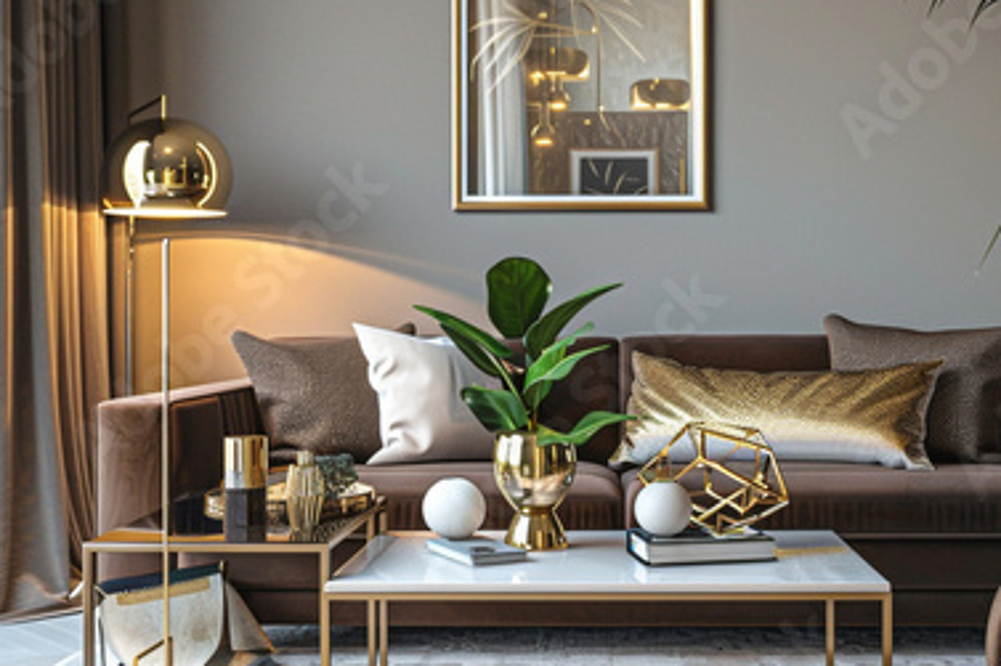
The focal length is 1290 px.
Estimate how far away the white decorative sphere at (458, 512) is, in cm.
232.4
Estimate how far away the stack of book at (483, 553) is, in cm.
219.9
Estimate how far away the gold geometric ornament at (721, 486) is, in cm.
315.8
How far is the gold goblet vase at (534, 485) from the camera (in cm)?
227.6
